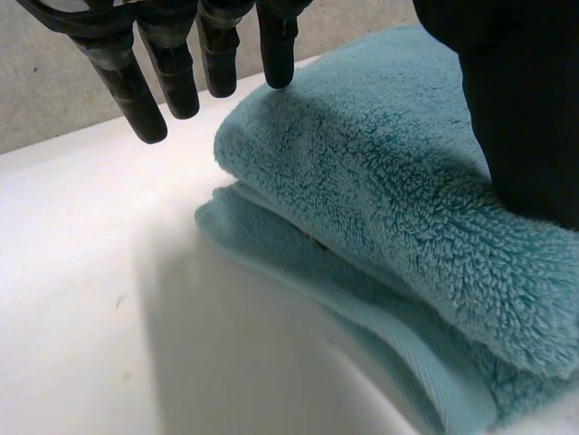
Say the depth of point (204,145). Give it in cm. 46.8 centimeters
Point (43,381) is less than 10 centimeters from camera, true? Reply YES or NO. NO
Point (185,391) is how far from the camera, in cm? 23.4 centimeters
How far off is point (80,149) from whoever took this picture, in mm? 493 millimeters
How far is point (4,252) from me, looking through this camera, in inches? 13.6 inches
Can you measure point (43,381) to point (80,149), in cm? 34.6 centimeters
